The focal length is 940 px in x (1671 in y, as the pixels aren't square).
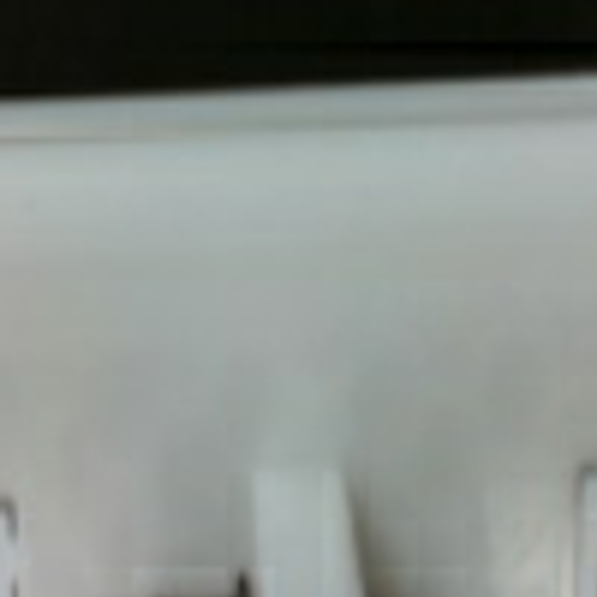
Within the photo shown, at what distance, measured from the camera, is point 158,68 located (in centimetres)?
13.2

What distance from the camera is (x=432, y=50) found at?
0.137 m

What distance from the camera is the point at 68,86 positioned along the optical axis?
0.131m

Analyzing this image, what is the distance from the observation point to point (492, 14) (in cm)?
13.7

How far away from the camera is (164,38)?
0.132 metres
